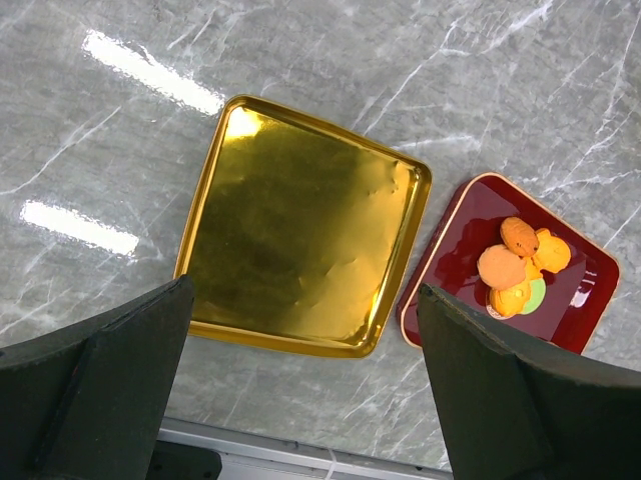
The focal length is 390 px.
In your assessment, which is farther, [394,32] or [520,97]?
[520,97]

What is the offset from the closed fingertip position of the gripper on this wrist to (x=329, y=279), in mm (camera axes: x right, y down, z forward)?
(14, 13, 175)

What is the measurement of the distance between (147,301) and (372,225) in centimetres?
23.3

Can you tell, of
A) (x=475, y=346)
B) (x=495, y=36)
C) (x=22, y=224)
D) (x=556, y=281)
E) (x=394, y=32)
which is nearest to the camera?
(x=475, y=346)

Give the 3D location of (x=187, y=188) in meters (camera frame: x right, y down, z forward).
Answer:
(-0.092, -0.038, 0.275)

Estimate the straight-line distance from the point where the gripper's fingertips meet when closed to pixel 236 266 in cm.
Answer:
15.8

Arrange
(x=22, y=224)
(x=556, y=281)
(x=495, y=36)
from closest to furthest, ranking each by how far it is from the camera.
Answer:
(x=22, y=224)
(x=495, y=36)
(x=556, y=281)

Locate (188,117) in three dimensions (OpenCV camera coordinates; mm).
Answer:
(-89, -85, 266)

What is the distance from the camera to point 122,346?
0.10 m

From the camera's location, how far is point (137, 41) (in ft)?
0.81

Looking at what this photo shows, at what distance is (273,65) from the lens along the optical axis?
0.909ft

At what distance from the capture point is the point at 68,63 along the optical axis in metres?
0.24

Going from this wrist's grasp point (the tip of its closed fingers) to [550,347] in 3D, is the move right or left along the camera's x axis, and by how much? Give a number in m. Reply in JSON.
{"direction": "right", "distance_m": 0.057}

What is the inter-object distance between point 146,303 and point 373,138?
0.24 meters

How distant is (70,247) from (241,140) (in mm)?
136

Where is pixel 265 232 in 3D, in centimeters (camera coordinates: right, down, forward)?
(-4.0, -0.8, 29.9)

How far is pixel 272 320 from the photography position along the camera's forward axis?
0.32 metres

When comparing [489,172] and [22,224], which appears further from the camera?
[489,172]

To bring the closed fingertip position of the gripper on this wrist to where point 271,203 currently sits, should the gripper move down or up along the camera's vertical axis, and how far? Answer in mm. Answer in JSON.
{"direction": "up", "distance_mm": 47}

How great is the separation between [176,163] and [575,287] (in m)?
0.42

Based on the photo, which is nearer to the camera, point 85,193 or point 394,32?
point 85,193

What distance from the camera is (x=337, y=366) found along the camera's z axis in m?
0.35

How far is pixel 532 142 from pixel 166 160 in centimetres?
32.3

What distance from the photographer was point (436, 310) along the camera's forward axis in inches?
4.86

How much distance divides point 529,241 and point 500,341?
311 mm

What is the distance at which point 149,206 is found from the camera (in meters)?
0.27

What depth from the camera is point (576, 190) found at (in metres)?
0.40
